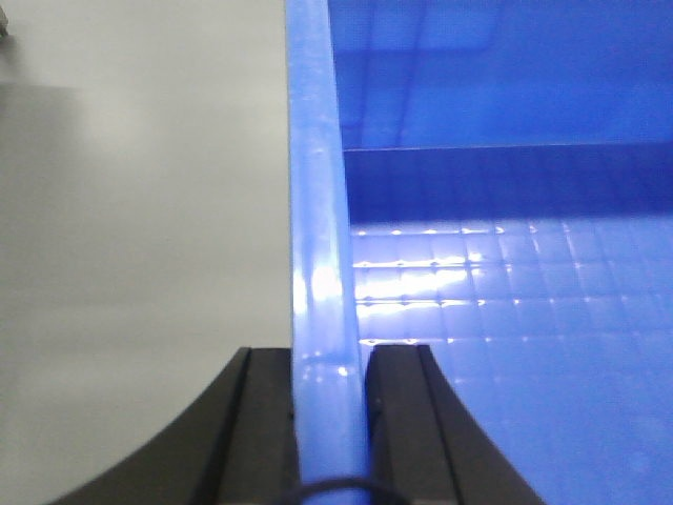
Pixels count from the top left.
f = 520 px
What's the depth of the spot at pixel x=612, y=488 in this frame? Report lengths in mm. Just the number.
250
Tell me how far into the scene the spot at pixel x=159, y=468 sits, measured from the camera. Report lengths in mm. Just the number.
70
Which one's nearer, the spot at pixel x=120, y=472 or the spot at pixel x=252, y=379?
spot at pixel x=120, y=472
